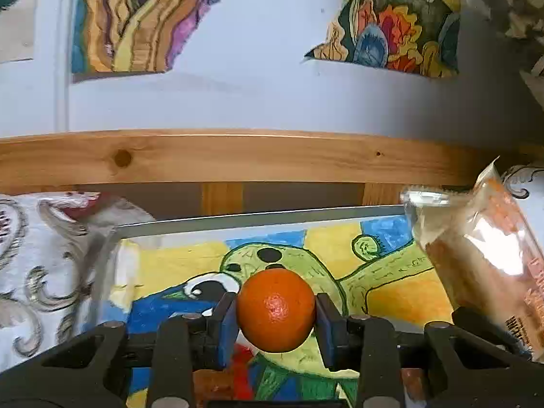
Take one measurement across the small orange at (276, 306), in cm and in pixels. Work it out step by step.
Real size ≈ 3.4 cm
Opposite edges: (276, 267), (276, 353)
Size in the image = 353 − 267 = 86 px
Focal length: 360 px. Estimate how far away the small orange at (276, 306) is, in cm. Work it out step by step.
Depth = focal length × real size / size in the image = 360 × 3.4 / 86 = 14.2 cm
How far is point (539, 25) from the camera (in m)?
0.239
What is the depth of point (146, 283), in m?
0.320
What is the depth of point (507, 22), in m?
0.274
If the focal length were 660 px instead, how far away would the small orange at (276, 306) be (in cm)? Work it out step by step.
Depth = focal length × real size / size in the image = 660 × 3.4 / 86 = 26.1 cm
